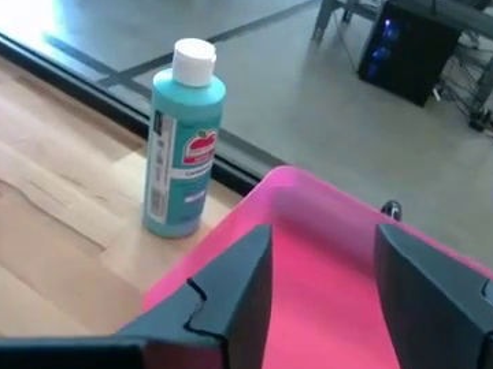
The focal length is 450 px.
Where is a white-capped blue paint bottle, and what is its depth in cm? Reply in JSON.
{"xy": [188, 88], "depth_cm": 29.6}
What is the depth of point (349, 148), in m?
2.141
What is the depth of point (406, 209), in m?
1.879
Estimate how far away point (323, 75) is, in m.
2.675
